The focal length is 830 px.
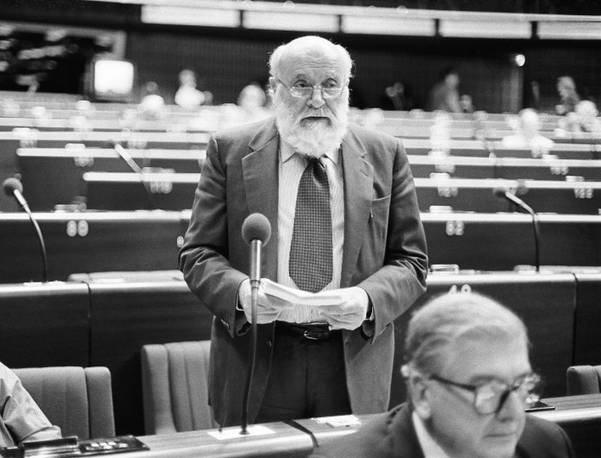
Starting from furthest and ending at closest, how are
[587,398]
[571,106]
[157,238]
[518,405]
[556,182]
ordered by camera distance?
[571,106], [556,182], [157,238], [587,398], [518,405]

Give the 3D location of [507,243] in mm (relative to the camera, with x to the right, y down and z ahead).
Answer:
(1024, 73, 4090)

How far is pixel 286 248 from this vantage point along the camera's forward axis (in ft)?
5.90

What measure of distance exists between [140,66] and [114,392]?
1151cm

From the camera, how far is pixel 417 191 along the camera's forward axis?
552 centimetres

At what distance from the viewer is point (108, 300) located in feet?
8.52

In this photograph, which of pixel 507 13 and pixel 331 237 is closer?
pixel 331 237

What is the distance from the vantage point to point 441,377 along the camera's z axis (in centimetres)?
89

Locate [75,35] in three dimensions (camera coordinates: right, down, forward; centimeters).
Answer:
(-354, -305, 1300)

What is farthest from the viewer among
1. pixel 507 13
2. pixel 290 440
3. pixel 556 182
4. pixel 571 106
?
pixel 507 13

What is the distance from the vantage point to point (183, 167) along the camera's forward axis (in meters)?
6.02

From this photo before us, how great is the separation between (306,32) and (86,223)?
10040 mm

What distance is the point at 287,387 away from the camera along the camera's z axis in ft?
5.78

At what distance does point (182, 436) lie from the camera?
4.81 ft

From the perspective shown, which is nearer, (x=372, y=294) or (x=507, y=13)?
(x=372, y=294)

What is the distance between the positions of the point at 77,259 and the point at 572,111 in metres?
8.23

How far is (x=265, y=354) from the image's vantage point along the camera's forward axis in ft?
5.77

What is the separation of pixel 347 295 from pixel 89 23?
12.0 meters

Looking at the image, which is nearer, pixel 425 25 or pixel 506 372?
pixel 506 372

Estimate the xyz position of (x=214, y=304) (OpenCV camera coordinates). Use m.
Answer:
(-0.18, 0.16, 1.74)

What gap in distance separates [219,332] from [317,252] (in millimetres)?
281

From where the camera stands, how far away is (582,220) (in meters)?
4.33

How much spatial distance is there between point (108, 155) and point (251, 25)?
7.75 meters
